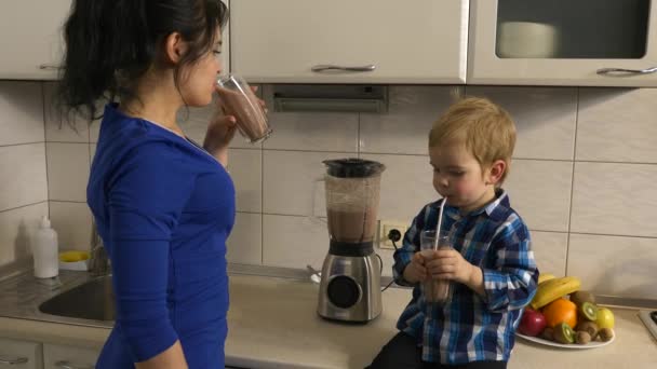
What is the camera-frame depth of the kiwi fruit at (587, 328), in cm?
138.1
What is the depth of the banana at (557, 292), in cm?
145.2
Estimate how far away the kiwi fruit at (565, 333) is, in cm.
134.9
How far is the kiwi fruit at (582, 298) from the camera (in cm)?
147.0
